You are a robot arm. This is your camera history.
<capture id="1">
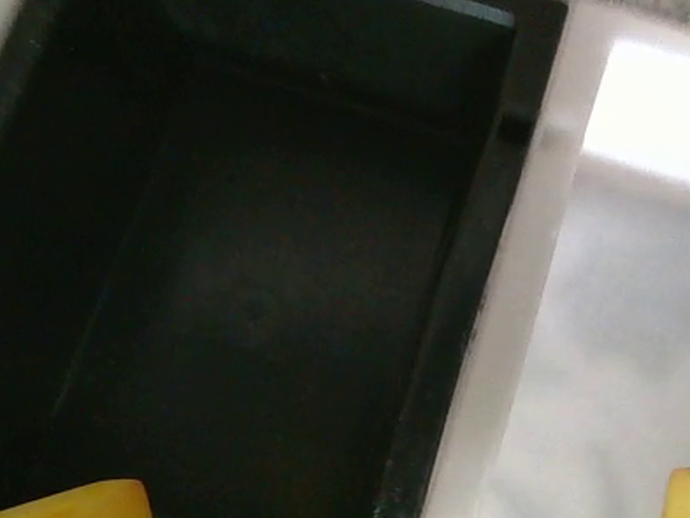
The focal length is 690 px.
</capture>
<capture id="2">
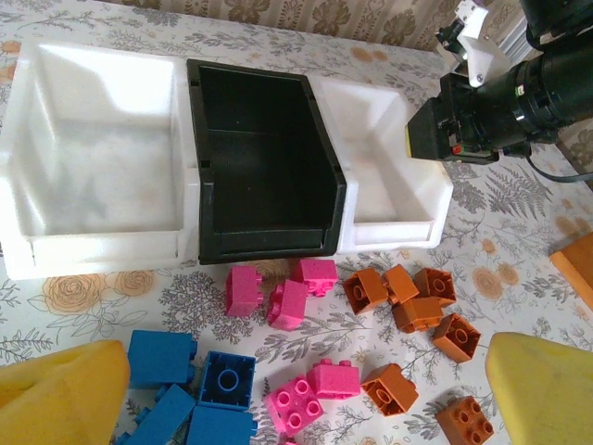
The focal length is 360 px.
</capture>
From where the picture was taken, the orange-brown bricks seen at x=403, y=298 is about 324 mm away.
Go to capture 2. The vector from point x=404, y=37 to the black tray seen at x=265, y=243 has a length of 557 mm.
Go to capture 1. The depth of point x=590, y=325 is 212 mm.
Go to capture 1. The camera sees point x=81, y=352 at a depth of 220 mm.
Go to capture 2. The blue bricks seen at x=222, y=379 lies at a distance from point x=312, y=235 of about 136 mm.
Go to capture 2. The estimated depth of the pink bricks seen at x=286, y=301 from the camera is 283 mm.
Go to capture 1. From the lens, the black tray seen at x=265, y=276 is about 222 mm away.
